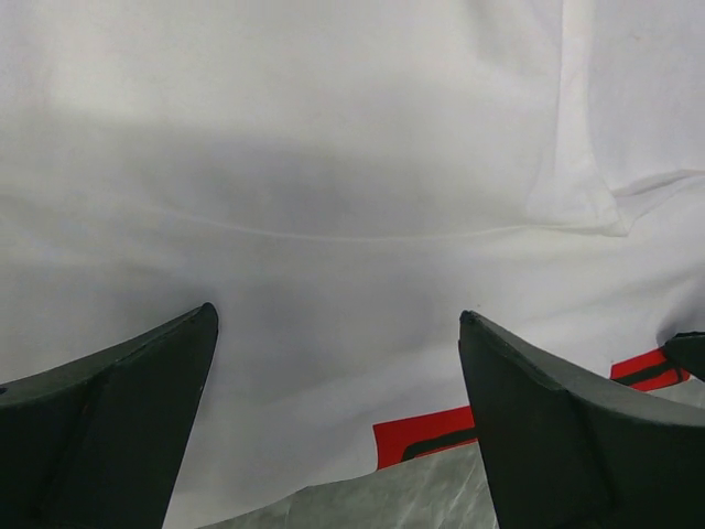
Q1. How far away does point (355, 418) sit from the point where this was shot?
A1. 189 millimeters

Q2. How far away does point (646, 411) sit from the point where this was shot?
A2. 65 millimeters

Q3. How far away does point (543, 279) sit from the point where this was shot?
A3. 215 millimeters

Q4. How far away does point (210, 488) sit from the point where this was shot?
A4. 167 millimeters

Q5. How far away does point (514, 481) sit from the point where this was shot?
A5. 97 millimeters

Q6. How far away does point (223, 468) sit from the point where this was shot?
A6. 167 millimeters

